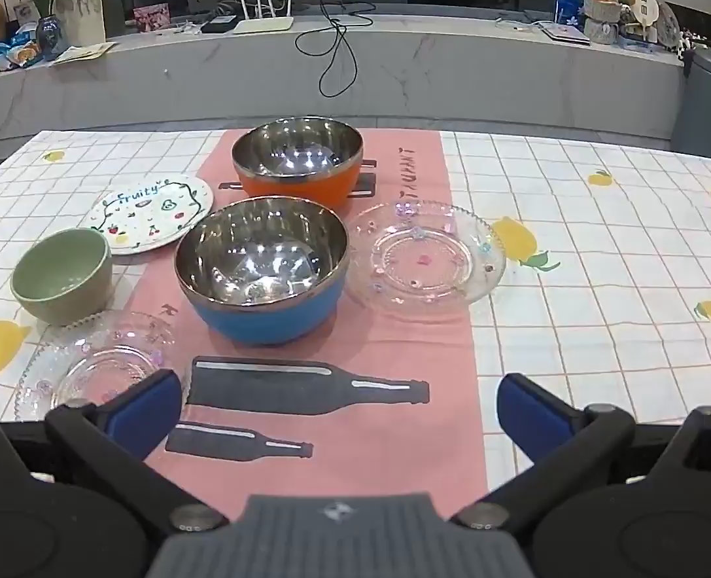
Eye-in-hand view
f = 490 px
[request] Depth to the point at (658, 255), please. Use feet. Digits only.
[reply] 1.5
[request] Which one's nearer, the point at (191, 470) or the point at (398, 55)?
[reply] point at (191, 470)
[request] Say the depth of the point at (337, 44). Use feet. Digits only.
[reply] 4.7
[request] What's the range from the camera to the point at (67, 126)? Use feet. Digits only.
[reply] 5.5
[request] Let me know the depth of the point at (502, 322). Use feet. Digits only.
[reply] 1.3
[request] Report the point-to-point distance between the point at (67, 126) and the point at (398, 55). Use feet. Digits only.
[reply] 4.4
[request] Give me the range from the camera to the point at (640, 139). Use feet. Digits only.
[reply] 5.0
